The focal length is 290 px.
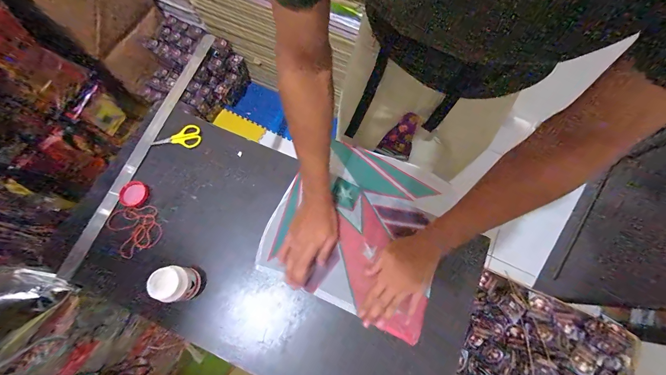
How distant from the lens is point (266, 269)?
21.86 inches

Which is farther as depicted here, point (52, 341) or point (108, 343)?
point (108, 343)

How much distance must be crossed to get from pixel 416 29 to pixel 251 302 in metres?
0.520

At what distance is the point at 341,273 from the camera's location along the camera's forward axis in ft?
1.827

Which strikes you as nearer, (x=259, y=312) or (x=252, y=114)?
(x=259, y=312)

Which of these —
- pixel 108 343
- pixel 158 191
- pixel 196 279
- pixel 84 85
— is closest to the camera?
pixel 196 279

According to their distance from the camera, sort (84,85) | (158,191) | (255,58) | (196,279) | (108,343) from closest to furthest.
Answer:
(196,279) → (158,191) → (108,343) → (84,85) → (255,58)

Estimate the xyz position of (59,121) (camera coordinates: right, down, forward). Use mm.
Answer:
(-994, -238, 1048)

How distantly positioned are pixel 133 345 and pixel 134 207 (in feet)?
1.486

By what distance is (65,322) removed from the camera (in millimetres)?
579

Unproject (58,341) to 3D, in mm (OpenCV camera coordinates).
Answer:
(-551, 308, 578)

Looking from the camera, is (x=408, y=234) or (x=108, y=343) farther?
(x=108, y=343)

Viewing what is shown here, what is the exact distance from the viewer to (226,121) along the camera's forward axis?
1.467 metres

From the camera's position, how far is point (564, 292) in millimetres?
1120

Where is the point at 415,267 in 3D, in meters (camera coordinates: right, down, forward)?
(0.149, 0.145, 0.523)

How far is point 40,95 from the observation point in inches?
37.17

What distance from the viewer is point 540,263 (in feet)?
4.145

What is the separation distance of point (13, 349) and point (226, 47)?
1.251 meters

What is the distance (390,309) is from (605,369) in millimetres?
710

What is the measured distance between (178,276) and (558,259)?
1.415 meters

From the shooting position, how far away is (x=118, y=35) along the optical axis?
1327 mm

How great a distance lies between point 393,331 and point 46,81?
1.281 m

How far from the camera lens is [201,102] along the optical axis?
1.352 m
